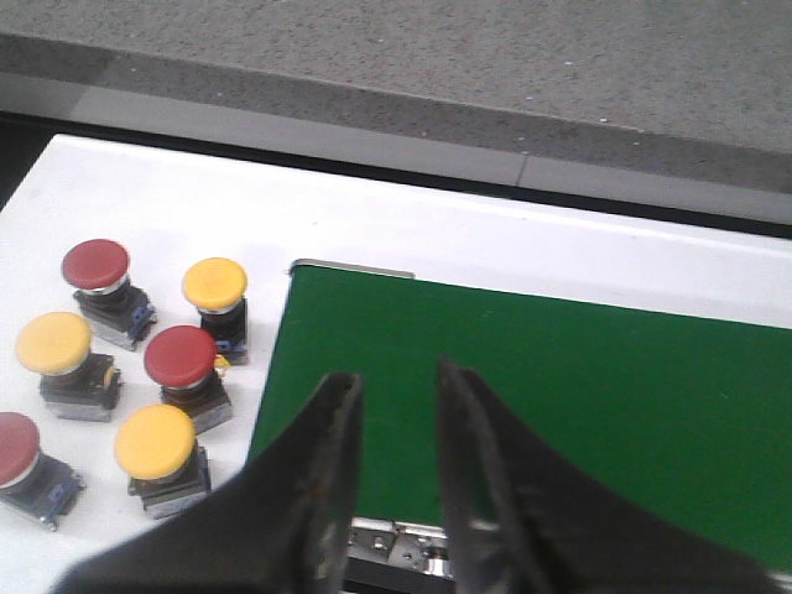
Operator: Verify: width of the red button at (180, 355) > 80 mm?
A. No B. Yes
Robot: A
